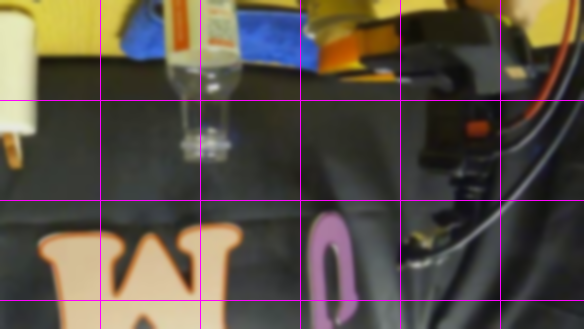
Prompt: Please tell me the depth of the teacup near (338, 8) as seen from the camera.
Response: Roughly 33.6cm.

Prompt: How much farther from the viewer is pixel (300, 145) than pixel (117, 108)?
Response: Roughly 20.2cm.

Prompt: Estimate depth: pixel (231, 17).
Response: Roughly 27.7cm.

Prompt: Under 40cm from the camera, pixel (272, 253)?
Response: No.

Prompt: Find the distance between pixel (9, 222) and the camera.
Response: Roughly 45.6cm.

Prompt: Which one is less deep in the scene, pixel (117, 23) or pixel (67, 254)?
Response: Pixel (117, 23).

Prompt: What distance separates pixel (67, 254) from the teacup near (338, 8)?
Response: Roughly 58.9cm.

